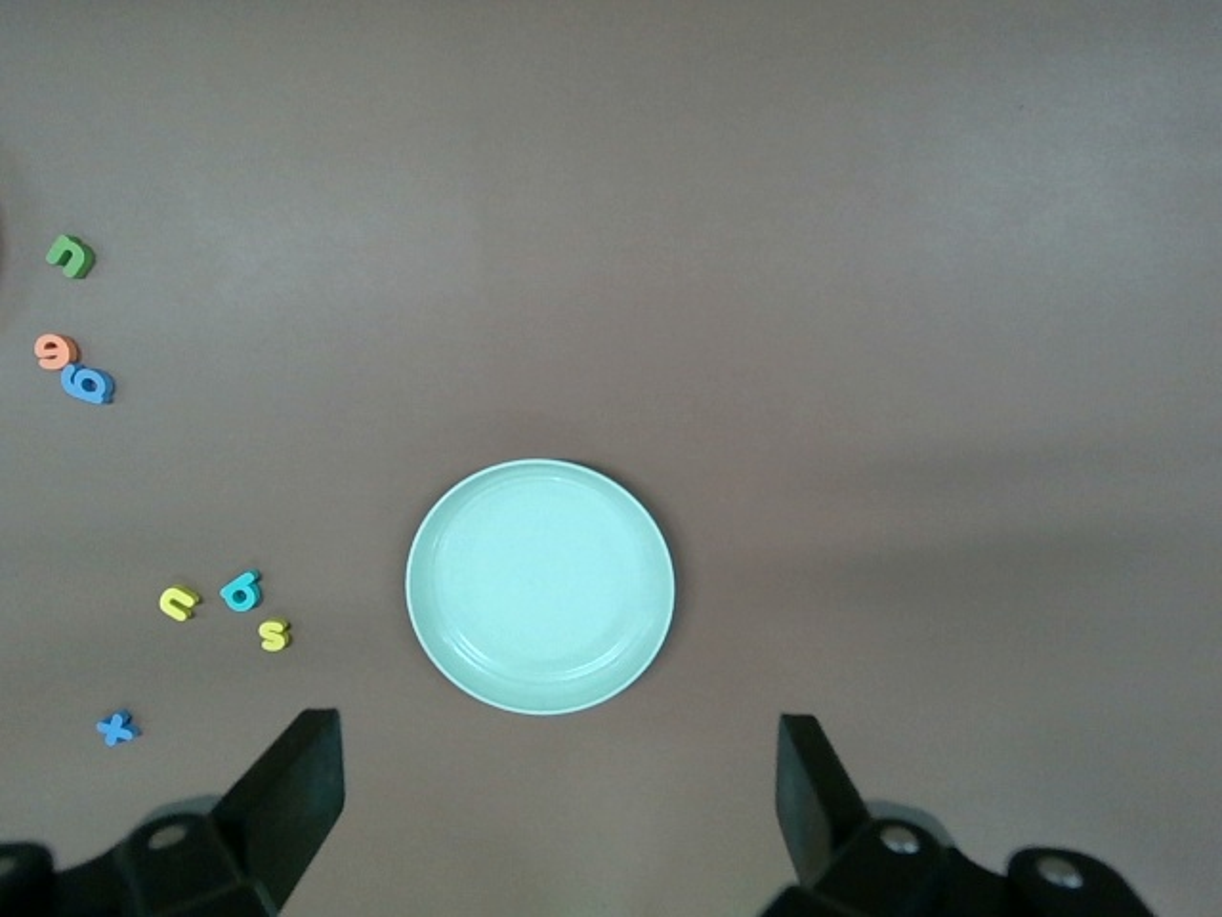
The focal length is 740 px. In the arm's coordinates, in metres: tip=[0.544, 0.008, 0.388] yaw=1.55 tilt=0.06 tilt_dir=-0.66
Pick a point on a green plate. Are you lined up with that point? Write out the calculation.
Green plate: pixel (539, 587)
Going straight down, the gripper lands at: (614, 456)
Error right in the image ≈ -0.058 m
Error up in the image ≈ -0.101 m
Image right, in the arm's axes = (cos(yaw), sin(yaw)) = (cos(1.55), sin(1.55)) = (0.021, 1.000)
Image up, in the arm's axes = (-sin(yaw), cos(yaw)) = (-1.000, 0.021)
Move = error right × image right + error up × image up = -0.058 × (0.021, 1.000) + (-0.101) × (-1.000, 0.021) = (0.100, -0.060) m
New position = tip + move = (0.544, 0.008) + (0.100, -0.060) = (0.644, -0.052) m
Distance to move = √(0.100² + (-0.060)²) = 0.117 m
Lined up (within 0.02 m)? 0.117 ≥ 0.02, so no
